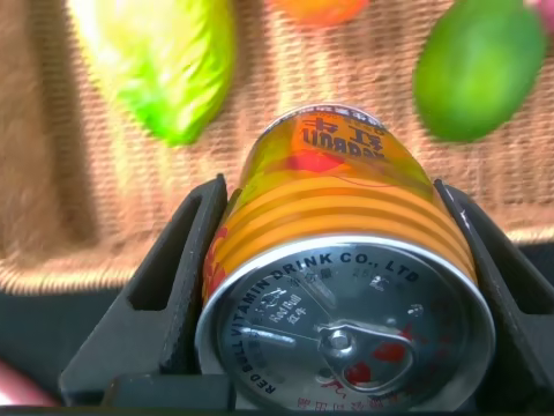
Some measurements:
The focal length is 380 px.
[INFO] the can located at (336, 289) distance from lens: 7.9 centimetres
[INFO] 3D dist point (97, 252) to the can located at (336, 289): 21.7 centimetres
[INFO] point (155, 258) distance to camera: 9.6 centimetres
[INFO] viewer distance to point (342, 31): 24.6 centimetres
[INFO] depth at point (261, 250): 7.7 centimetres
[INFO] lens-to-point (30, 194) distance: 23.7 centimetres
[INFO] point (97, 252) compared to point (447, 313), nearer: Point (447, 313)
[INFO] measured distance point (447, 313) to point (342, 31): 21.8 centimetres
